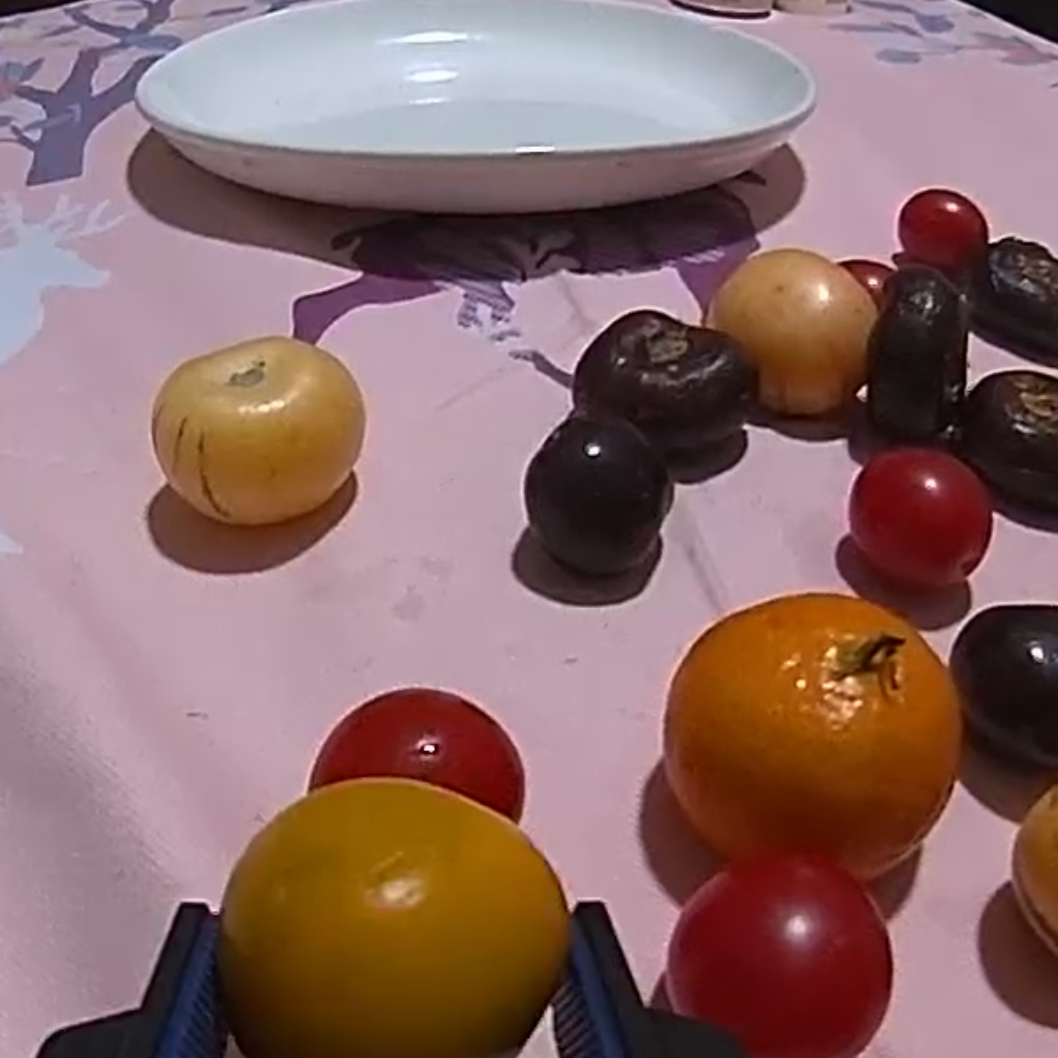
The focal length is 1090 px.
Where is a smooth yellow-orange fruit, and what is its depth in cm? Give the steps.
Location: (387, 928)
Endpoints: (218, 950), (566, 950)
Size in the image = 566 − 218 = 348 px
Actual size ≈ 3.5 cm
Distance from the camera = focal length × actual size ÷ size in the image = 1090 × 3.5 ÷ 348 = 11.0 cm
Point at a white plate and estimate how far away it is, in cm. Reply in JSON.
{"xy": [387, 99], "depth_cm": 41.4}
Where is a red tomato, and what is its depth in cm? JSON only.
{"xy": [779, 952], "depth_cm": 12.3}
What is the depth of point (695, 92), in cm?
40.3
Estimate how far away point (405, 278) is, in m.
0.305
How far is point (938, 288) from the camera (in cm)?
22.2
